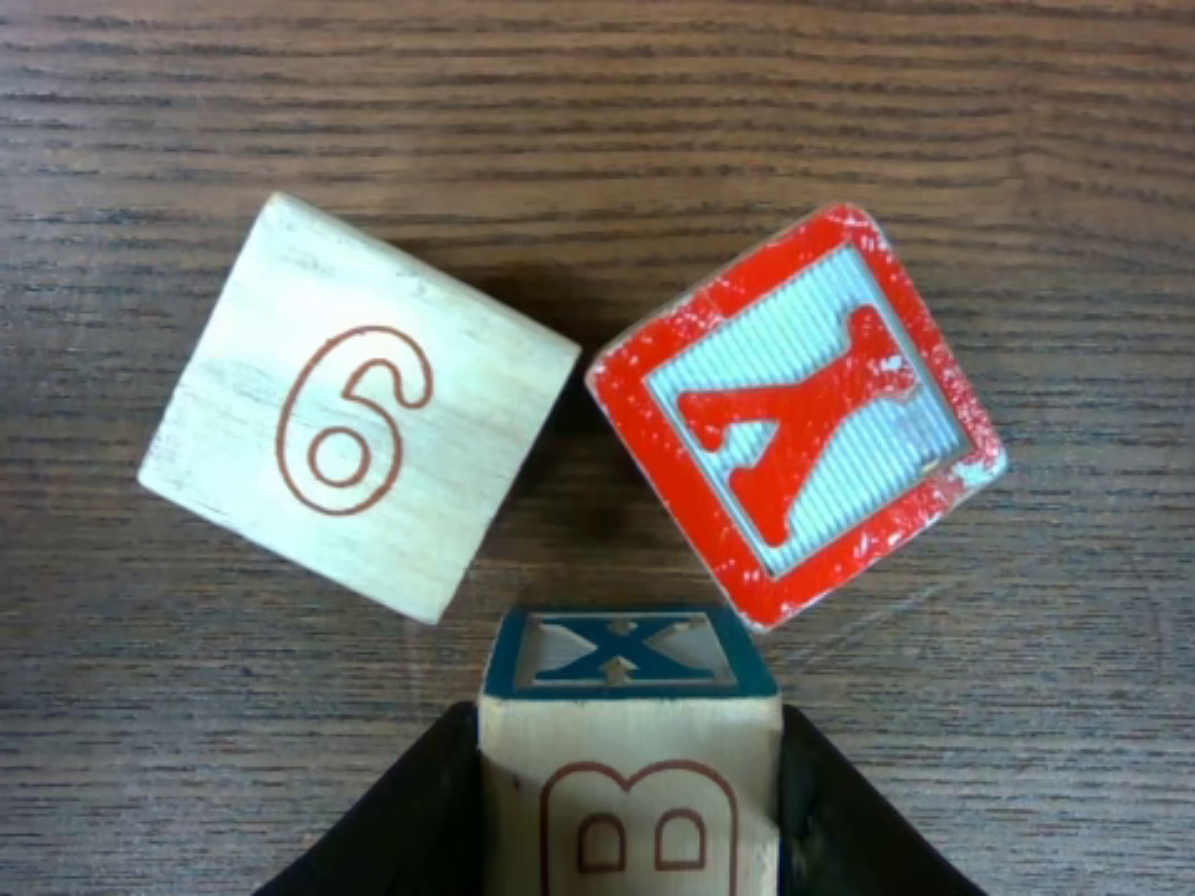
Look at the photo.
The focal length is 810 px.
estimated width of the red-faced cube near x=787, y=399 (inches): 1.2
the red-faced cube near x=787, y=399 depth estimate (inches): 2.9
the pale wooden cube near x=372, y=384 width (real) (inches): 1.2
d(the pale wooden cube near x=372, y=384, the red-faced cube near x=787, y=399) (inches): 1.5
